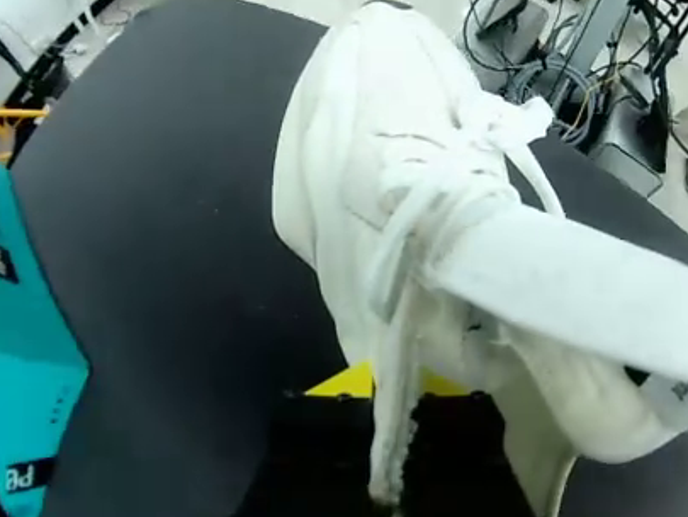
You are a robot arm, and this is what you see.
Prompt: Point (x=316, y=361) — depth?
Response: 23.7 centimeters or so.

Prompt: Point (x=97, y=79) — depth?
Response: 37.1 centimeters or so.

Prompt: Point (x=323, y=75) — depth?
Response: 12.2 centimeters or so.

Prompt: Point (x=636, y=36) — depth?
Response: 117.4 centimeters or so.

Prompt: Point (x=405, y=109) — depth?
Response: 10.8 centimeters or so.

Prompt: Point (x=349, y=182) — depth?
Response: 10.9 centimeters or so.

